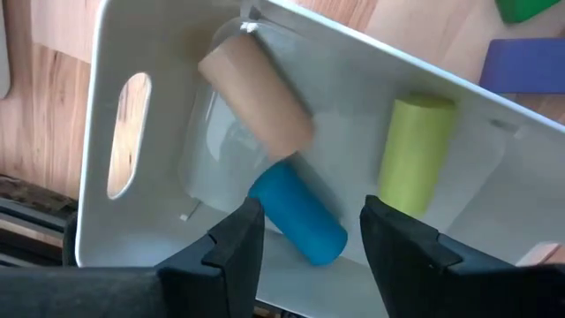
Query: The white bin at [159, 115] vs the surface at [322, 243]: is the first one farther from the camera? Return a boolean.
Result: false
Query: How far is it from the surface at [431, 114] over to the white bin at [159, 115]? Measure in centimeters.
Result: About 12.5 centimeters.
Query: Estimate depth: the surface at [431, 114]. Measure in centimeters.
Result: Around 13.2 centimeters.
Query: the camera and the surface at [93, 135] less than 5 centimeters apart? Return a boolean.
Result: false
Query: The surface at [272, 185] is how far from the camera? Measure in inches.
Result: Approximately 6.4 inches.
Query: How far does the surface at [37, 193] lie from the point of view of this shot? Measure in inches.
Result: The camera is 8.0 inches from the surface at [37, 193].
